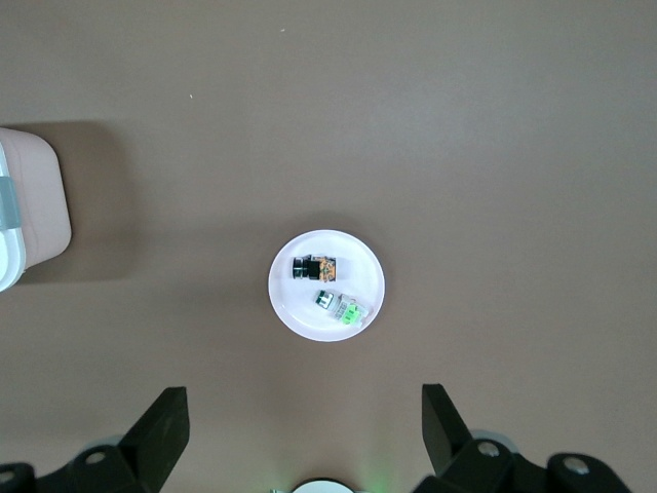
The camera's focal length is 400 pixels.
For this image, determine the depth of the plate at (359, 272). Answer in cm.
I'd estimate 62.9 cm.
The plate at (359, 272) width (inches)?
7.2 in or so.
